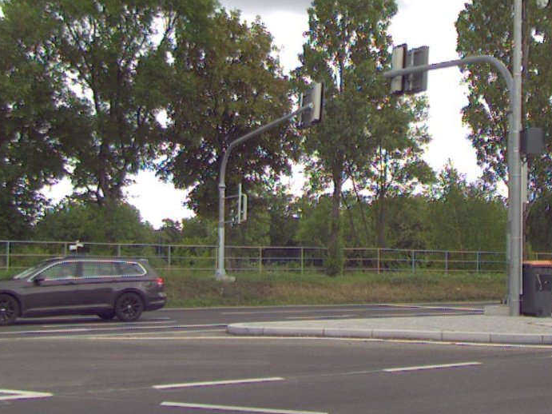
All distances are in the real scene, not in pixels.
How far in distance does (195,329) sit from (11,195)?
19856 mm

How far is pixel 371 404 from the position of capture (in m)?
7.46

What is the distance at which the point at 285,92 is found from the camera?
118 ft

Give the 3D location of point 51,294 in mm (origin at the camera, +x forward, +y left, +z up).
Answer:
(17167, 4912, -1852)

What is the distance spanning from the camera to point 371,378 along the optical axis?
884 centimetres

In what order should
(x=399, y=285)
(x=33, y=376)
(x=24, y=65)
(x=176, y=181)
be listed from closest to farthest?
(x=33, y=376) < (x=24, y=65) < (x=399, y=285) < (x=176, y=181)

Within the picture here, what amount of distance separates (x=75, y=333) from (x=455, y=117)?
2959cm

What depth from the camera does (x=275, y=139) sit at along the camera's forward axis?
115 feet

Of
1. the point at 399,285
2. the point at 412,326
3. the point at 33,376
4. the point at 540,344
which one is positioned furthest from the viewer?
the point at 399,285

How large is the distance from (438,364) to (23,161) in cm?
2531

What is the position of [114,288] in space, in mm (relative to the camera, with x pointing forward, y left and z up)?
(17865, 3671, -1776)

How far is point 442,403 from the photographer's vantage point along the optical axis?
24.8 ft

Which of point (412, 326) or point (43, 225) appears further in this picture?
point (43, 225)

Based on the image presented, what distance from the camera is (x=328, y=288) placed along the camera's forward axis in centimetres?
3015

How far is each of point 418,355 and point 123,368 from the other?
12.9 feet

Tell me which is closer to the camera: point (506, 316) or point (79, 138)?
point (506, 316)

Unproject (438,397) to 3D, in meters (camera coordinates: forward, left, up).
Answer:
(7.80, -1.63, -1.84)

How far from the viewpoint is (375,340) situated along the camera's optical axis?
12.1m

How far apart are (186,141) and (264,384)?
3059cm

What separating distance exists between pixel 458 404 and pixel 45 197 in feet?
91.0

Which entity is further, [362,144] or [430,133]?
[430,133]

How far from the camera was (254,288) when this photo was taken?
28.4 metres

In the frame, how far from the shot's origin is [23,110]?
29.5 m
